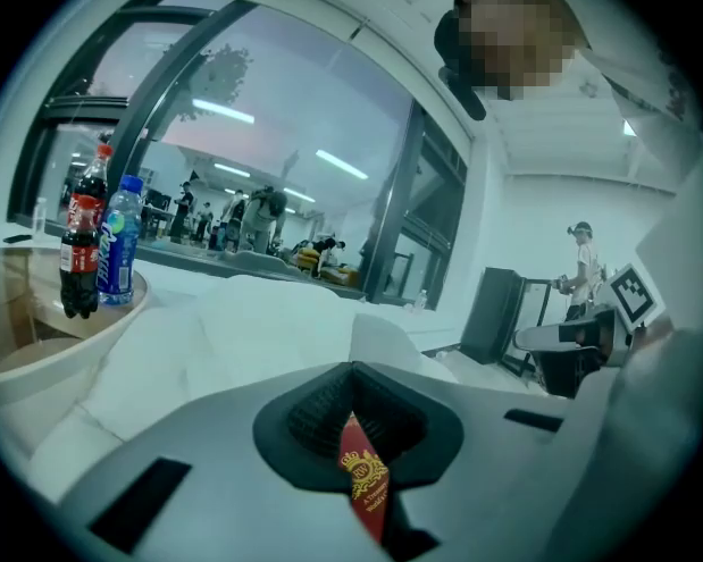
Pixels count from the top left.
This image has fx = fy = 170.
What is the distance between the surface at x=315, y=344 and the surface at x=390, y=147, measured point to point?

roughly 1684 millimetres

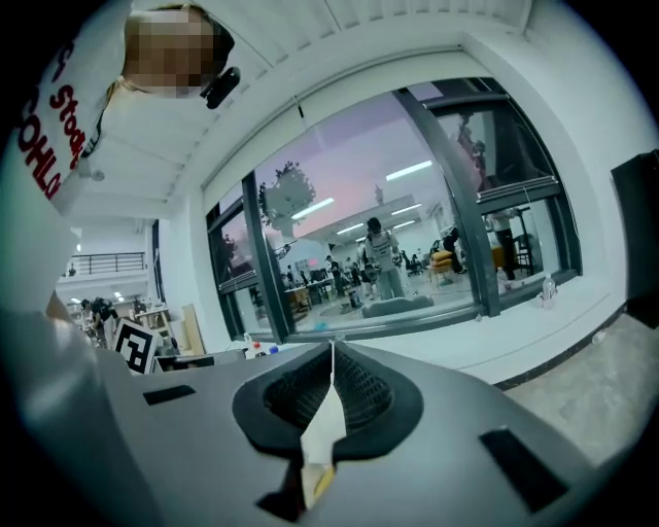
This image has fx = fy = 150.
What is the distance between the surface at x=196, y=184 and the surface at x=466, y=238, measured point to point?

roughly 3264 millimetres

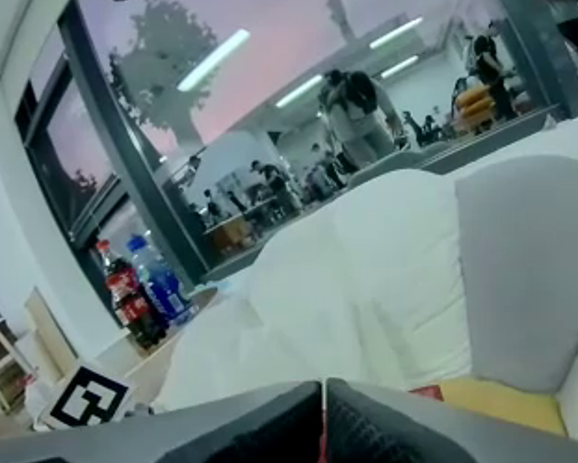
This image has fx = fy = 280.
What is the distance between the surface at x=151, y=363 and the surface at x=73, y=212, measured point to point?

roughly 1914 millimetres

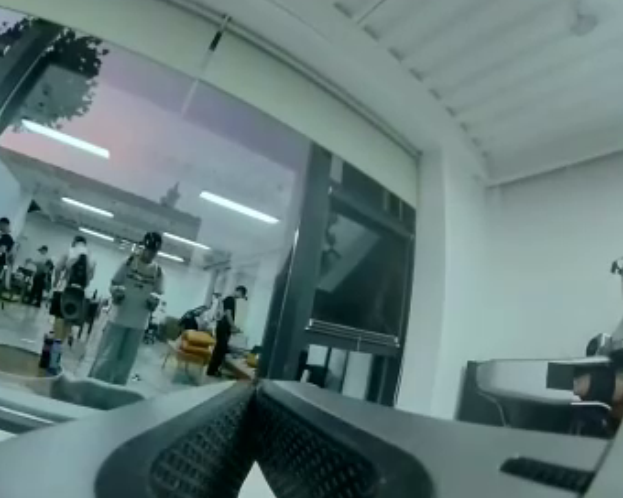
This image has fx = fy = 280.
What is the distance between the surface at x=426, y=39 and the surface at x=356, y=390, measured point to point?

roughly 2629 millimetres

